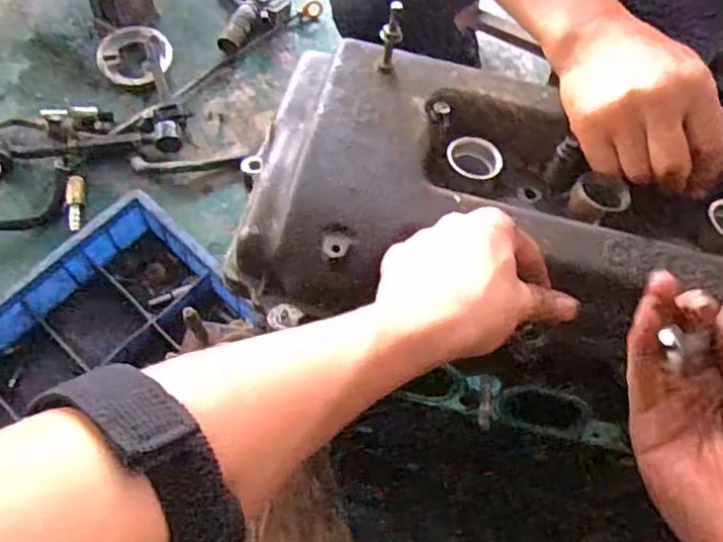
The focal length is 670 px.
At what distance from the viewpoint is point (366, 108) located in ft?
1.413

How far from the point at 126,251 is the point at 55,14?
0.528 metres

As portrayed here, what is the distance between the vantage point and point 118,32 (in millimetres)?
1162

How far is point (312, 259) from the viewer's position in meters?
0.400

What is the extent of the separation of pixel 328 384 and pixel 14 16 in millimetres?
1254

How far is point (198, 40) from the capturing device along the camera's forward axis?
1.191m

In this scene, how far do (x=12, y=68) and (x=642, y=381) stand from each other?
3.852ft

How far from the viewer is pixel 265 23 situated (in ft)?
3.909

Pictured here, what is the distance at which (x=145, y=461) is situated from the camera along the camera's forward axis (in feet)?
0.555

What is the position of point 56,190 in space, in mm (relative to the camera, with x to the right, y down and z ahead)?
(-476, -125, 1047)

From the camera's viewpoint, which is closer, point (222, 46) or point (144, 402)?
point (144, 402)

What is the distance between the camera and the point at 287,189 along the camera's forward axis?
0.408m

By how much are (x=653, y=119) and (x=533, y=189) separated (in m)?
0.088

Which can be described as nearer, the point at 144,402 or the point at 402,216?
the point at 144,402

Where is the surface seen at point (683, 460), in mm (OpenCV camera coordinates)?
(148, 87, 309)

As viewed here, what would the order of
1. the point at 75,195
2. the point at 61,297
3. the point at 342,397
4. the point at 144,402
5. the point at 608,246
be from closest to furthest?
1. the point at 144,402
2. the point at 342,397
3. the point at 608,246
4. the point at 61,297
5. the point at 75,195

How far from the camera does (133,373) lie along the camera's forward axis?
0.194 metres

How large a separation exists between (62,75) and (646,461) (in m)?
1.128

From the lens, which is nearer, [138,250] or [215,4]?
[138,250]

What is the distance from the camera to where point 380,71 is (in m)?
0.446

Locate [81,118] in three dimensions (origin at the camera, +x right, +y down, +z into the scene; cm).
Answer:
(-45.5, -24.7, 109.1)

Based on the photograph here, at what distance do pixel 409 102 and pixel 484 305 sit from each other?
7.06 inches

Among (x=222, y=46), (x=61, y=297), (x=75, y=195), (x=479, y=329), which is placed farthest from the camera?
(x=222, y=46)
